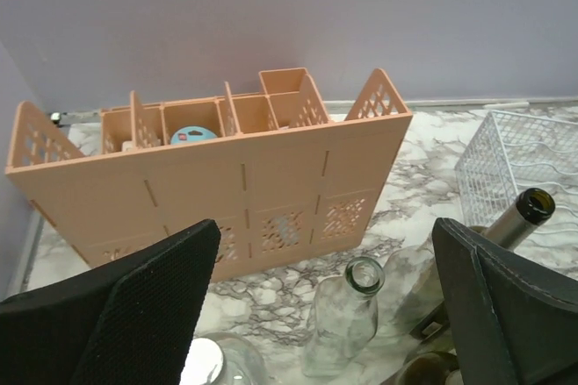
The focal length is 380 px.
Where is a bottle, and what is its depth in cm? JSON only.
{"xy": [343, 314], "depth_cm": 30.0}
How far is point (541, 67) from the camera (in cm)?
82.5
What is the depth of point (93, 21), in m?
0.547
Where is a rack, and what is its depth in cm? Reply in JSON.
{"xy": [284, 179], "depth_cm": 37.8}
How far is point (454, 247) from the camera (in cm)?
12.6
